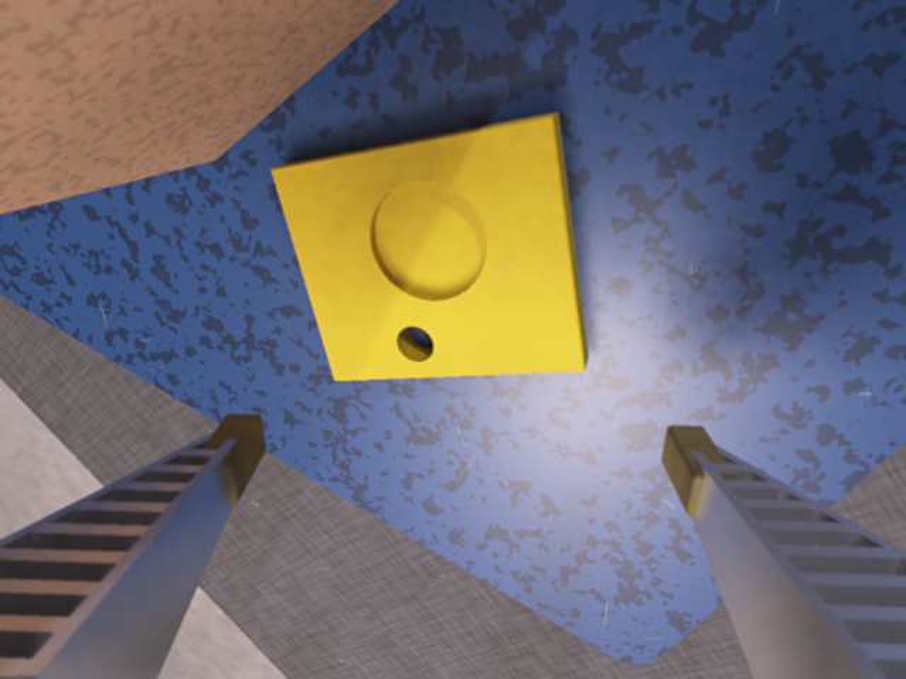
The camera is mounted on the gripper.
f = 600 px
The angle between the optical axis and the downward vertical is 31°.
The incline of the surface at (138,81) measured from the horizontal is 90°.
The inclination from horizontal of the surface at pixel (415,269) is 0°.
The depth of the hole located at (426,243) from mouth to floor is 0.4 centimetres.
